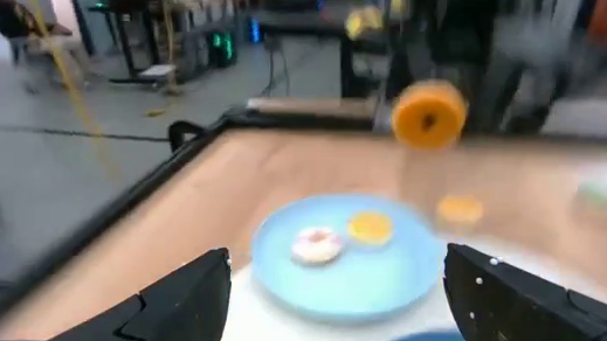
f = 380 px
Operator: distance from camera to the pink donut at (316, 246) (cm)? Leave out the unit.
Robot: 38.5
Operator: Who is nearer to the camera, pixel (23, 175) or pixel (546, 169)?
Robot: pixel (546, 169)
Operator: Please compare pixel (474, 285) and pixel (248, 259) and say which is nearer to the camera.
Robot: pixel (474, 285)
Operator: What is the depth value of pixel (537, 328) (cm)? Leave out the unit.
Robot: 6.9
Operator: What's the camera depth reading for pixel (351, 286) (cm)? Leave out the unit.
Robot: 34.6
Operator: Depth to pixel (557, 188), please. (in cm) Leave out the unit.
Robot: 49.5
